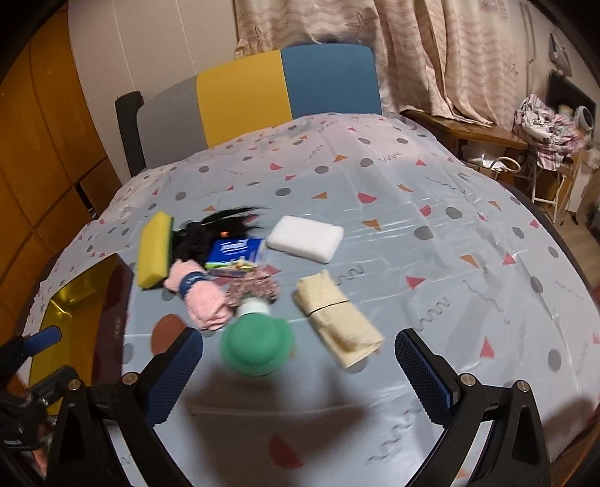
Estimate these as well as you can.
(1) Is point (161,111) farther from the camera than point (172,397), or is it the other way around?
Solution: Point (161,111) is further.
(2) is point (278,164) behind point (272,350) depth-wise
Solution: yes
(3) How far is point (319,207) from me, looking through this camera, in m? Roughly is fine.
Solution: I'd say 0.38 metres.
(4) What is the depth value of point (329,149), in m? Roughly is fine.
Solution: 0.50 metres.
